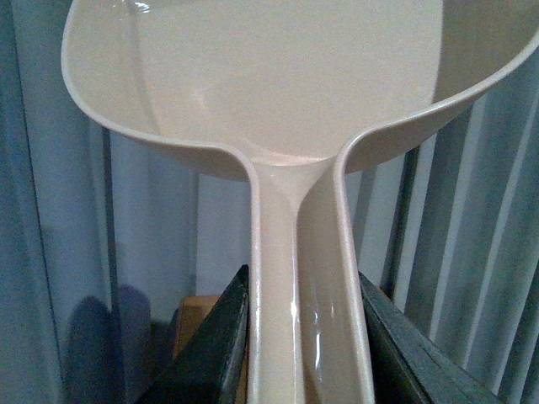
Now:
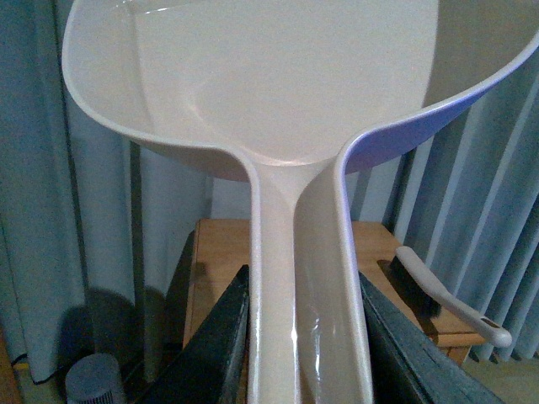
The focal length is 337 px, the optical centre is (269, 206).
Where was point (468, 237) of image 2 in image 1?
[475, 299]
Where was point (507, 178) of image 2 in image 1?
[508, 232]
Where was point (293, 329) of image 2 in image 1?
moved
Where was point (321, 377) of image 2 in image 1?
moved
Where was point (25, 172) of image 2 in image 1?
out of view
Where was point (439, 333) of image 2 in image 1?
out of view
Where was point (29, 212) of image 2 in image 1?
out of view
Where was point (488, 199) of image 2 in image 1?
[492, 259]
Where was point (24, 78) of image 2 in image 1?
out of view
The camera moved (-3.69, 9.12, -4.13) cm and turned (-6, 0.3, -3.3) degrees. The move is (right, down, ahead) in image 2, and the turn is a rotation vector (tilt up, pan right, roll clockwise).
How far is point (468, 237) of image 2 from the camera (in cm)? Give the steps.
In image 1: (475, 299)
Lens distortion: small
Without the rotation = (475, 299) rotated by (6, -0.3, 3.3) degrees = (463, 273)
Shift in y = 273 − 237 = 36 px
Pixels from centre = 273 − 206 = 67 px
Depth = (focal length × move down − pixels from centre × move ahead) / shift = (337 × 9.12 − 67 × (-4.13)) / 36 = (3073.44 − (-276.71)) / 36 = 3350.15 / 36 = 93.1 cm
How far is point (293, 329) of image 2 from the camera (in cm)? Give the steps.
In image 1: it moved, so can't triangulate
Depth ≈ 9.1 cm
